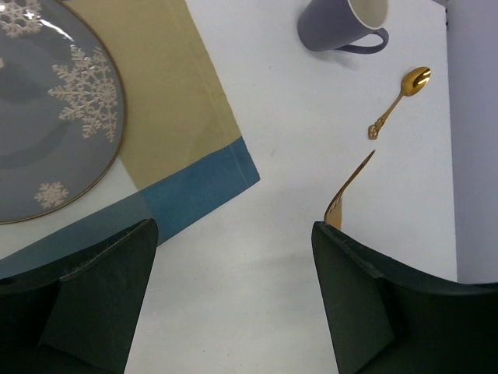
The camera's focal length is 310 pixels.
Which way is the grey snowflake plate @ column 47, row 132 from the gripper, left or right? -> left
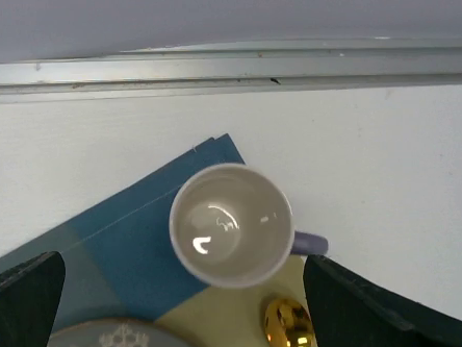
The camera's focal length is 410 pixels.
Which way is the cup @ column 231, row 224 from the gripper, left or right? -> right
